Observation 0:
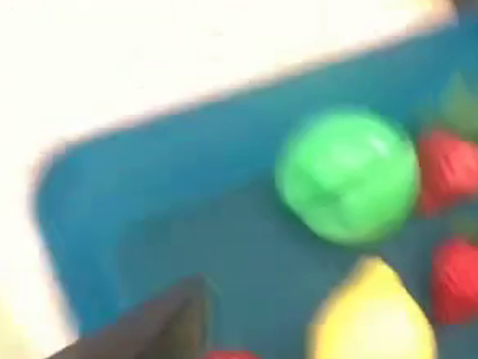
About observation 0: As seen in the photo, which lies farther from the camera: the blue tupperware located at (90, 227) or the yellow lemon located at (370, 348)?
the blue tupperware
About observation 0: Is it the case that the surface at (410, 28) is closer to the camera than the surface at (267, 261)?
no
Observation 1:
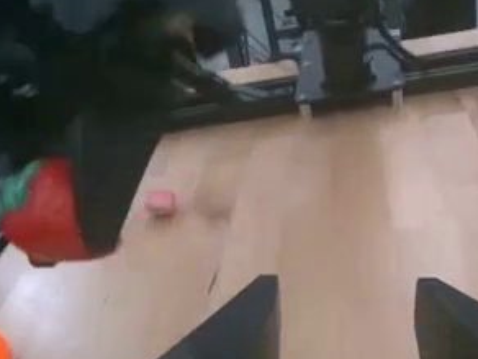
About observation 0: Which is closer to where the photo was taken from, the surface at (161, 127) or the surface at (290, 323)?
the surface at (161, 127)
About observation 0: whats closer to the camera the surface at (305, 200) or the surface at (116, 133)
the surface at (116, 133)
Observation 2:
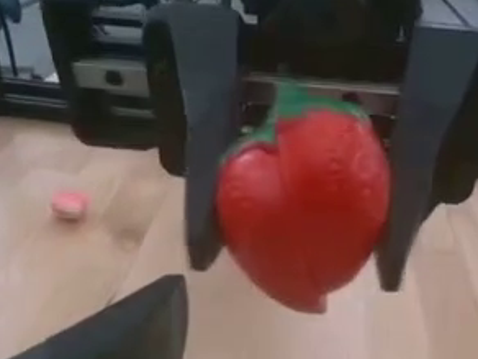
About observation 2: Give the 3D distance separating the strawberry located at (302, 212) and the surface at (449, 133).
0.067 meters
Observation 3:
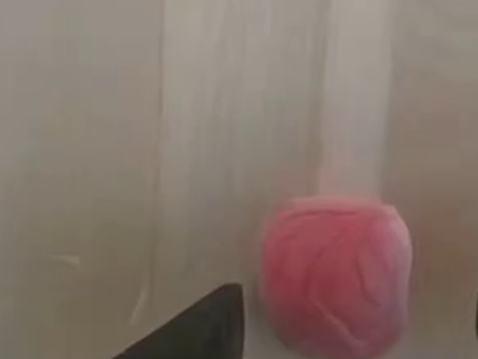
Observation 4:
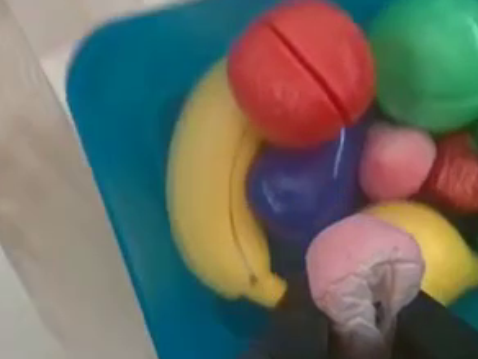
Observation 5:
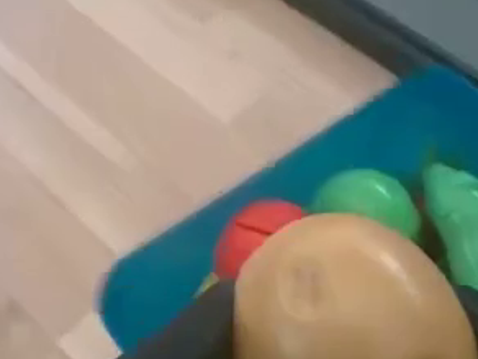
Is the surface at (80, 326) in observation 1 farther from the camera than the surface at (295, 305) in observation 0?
yes
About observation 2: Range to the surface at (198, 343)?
0.374 meters
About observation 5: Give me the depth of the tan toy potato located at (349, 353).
0.074 meters
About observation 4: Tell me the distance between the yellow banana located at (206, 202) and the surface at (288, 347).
0.114 meters
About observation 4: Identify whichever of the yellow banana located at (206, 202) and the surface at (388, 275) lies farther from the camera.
the yellow banana located at (206, 202)
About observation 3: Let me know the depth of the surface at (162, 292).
0.123 meters
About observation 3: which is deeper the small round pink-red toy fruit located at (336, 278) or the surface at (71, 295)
the surface at (71, 295)
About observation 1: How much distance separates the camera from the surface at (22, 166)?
0.256 meters
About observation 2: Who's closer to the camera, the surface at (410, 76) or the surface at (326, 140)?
the surface at (326, 140)
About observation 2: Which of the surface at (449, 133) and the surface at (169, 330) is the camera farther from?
the surface at (449, 133)
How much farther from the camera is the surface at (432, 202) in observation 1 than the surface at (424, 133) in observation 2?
0.295 meters
